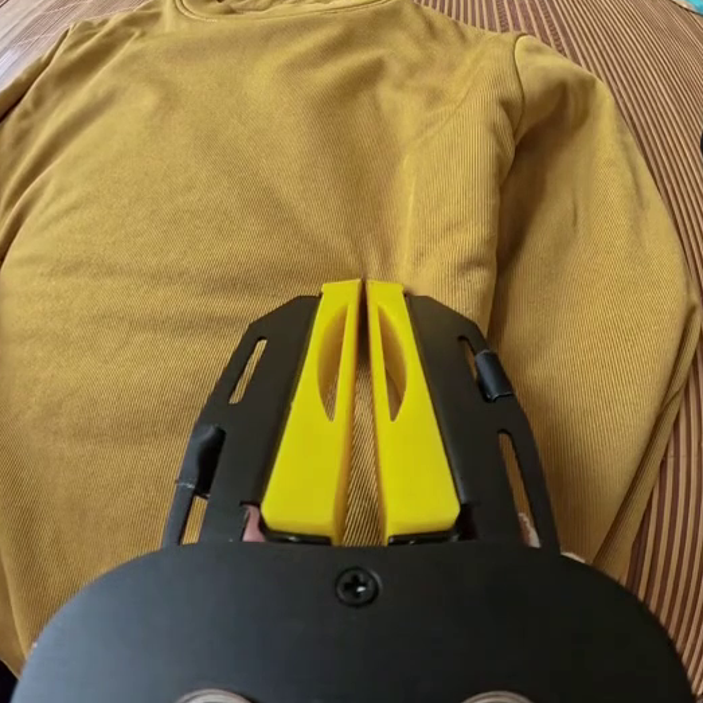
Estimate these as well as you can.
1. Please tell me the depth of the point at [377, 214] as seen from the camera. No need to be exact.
211 millimeters
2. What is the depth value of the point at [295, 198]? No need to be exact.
211 millimeters
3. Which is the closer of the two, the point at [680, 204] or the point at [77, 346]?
the point at [77, 346]
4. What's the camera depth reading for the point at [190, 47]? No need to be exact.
259 millimeters
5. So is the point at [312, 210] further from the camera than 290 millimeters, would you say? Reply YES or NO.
NO
